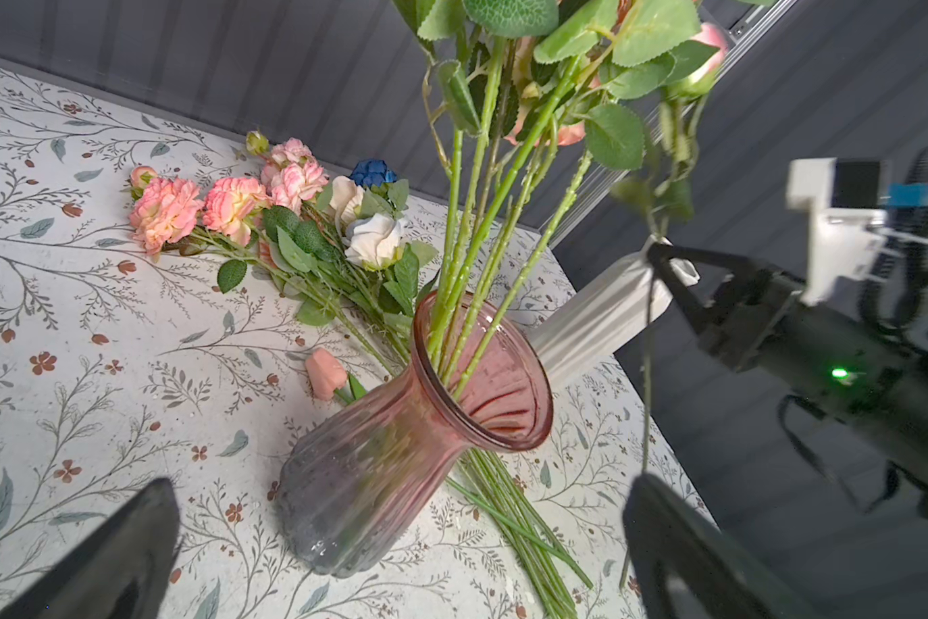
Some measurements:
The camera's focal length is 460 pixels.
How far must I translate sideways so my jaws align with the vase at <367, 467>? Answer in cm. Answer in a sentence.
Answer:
I need to move sideways to line up with the vase at <367, 467>, and the move is 1.9 cm left.
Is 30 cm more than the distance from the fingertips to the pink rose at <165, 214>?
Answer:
no
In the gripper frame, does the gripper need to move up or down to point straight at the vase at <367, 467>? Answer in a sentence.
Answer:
To aim directly at the vase at <367, 467>, the end effector must shift, in its own frame, down.
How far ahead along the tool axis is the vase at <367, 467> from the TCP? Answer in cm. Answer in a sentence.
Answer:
The forward offset of the vase at <367, 467> from the gripper's fingertips along the approach axis is 13.5 cm.
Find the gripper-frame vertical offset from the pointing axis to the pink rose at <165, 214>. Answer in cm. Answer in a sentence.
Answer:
The up/down offset of the pink rose at <165, 214> from the tool axis, in the end effector's frame, is 7.5 cm down.
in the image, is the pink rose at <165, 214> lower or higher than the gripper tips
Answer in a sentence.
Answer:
In the image, the pink rose at <165, 214> appears higher than the gripper tips.
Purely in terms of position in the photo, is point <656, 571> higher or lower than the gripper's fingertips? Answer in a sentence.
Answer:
In the photo, point <656, 571> appears lower than the gripper's fingertips.
